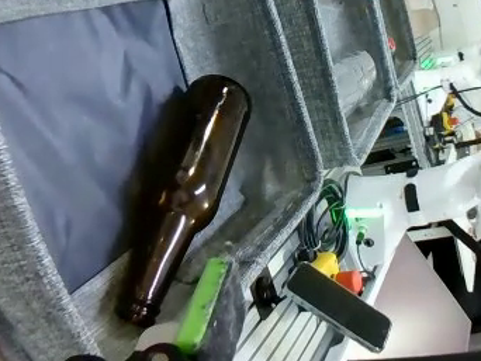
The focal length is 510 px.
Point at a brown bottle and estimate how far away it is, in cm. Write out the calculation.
Location: (172, 214)
Edges: (156, 190), (214, 216)
Size in the image = sqrt((214 - 156)**2 + (216 - 190)**2) = 64 px
Real size ~ 4.3 cm
Depth = focal length * real size / size in the image = 510 * 4.3 / 64 = 34.3 cm
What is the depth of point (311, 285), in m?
0.69
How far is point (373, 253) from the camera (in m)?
1.06
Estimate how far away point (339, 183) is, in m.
1.03
